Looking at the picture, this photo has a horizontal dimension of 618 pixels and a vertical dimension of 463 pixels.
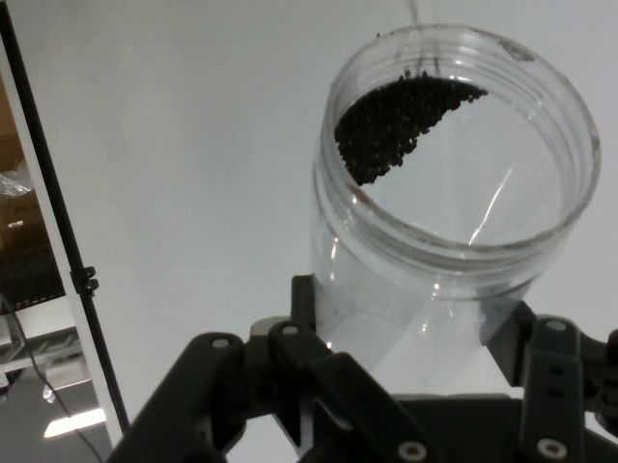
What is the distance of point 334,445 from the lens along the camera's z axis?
0.105 m

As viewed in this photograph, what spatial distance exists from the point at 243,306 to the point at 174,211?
210mm

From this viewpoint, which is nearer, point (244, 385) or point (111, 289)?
point (244, 385)

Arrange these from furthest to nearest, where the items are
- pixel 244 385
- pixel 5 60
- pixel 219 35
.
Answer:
pixel 219 35 → pixel 5 60 → pixel 244 385

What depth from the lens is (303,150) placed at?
101.6 centimetres

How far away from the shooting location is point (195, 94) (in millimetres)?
1000

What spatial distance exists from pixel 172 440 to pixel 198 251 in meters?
0.955

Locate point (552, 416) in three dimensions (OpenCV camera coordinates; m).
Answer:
(0.043, 0.033, 0.104)

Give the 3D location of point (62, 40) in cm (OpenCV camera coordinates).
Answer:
(-41.0, -31.8, 97.9)

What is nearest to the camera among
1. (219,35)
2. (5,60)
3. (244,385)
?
(244,385)

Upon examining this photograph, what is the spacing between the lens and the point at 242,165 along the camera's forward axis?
102.1 centimetres

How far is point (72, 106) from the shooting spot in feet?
3.267

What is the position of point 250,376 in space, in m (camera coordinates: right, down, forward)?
(-0.014, 0.035, 0.139)

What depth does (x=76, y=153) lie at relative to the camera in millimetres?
1008

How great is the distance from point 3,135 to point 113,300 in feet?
1.395

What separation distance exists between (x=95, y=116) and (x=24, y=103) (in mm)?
187

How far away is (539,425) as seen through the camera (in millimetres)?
101

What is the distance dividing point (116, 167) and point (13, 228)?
901 mm

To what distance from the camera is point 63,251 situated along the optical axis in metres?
0.885

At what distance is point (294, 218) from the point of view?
1.037 metres

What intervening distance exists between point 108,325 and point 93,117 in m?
0.369

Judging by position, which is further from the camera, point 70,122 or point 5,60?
point 70,122

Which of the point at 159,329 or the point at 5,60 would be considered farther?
the point at 159,329
